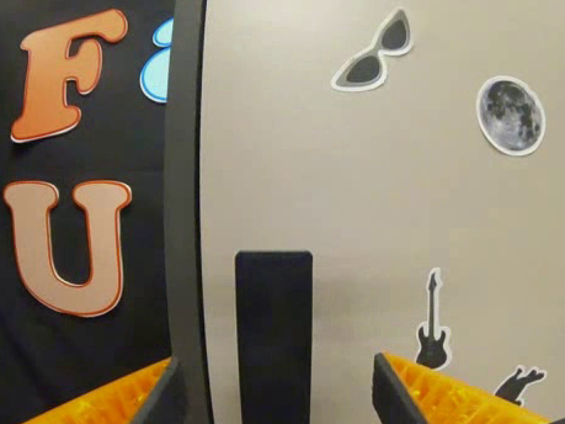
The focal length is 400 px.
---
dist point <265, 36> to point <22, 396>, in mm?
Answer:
957
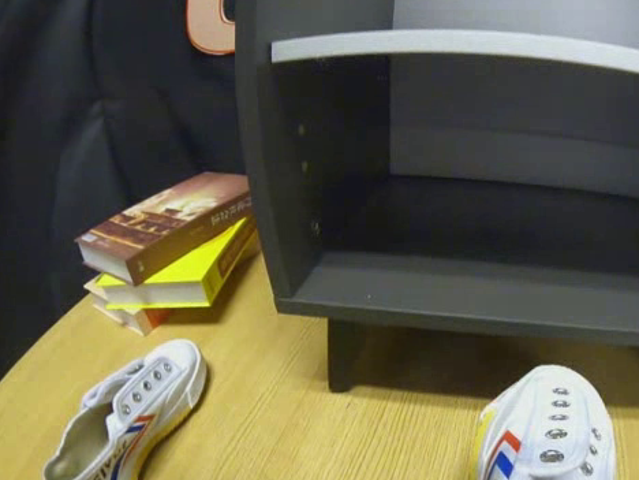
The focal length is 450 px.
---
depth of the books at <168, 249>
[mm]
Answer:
499
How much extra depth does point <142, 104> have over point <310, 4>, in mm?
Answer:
585
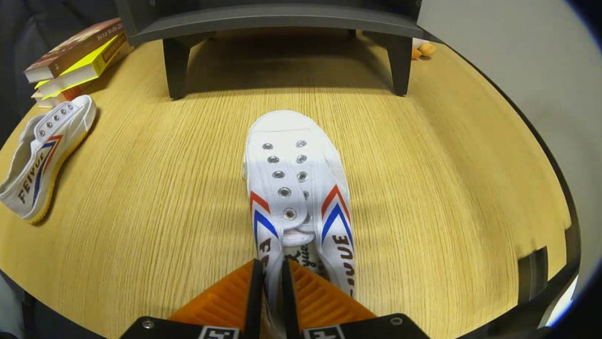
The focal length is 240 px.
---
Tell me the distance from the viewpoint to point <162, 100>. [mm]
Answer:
279
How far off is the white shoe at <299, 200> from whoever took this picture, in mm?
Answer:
153
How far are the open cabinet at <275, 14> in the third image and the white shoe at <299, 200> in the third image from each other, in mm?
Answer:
206
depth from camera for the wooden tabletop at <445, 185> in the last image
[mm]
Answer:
228
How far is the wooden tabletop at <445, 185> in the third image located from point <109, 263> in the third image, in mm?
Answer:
340
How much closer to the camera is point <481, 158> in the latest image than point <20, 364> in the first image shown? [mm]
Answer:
432
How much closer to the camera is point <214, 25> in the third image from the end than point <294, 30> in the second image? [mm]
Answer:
70
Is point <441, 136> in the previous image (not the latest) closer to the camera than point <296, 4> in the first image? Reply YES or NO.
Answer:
NO.
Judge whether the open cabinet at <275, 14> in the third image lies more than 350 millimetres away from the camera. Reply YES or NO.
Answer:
NO.
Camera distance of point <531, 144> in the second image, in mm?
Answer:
461
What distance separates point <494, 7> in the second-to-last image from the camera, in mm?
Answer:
408
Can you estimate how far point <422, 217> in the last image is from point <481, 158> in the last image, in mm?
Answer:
150
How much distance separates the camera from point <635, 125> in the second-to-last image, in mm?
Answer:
396
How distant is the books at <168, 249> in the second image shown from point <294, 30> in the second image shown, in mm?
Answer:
317
